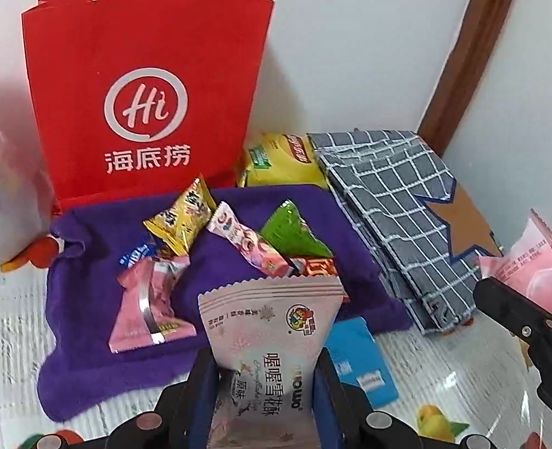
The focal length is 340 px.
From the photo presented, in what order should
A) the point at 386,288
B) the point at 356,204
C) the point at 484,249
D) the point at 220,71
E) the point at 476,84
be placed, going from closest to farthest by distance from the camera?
the point at 220,71 < the point at 386,288 < the point at 356,204 < the point at 484,249 < the point at 476,84

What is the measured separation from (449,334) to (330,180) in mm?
275

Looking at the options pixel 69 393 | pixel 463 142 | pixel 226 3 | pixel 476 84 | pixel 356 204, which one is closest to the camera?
pixel 69 393

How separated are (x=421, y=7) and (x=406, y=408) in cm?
61.3

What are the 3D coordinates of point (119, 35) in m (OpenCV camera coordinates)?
(-0.133, -0.172, 0.241)

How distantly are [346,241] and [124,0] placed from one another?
13.94 inches

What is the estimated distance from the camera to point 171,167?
0.371 meters

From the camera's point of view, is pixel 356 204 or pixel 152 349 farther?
pixel 356 204

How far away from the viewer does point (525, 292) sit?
126 mm

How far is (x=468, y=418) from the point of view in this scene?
0.295 meters

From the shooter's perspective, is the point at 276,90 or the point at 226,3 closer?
the point at 226,3

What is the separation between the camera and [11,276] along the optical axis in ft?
0.973

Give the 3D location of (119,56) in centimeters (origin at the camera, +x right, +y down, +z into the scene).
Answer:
(-13.8, -15.7, 25.6)

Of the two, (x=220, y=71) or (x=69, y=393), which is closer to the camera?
(x=69, y=393)

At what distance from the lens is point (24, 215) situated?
307 mm

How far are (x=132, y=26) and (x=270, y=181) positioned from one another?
0.889 feet

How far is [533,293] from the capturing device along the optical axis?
12.3 cm

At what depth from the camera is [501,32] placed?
1.550ft

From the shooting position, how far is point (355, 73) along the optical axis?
52.9cm

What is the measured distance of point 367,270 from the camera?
0.373 metres

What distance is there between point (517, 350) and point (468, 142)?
1.417ft

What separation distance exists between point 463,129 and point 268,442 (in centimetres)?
72.1

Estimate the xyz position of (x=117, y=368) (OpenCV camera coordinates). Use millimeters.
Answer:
(-131, 115, 236)
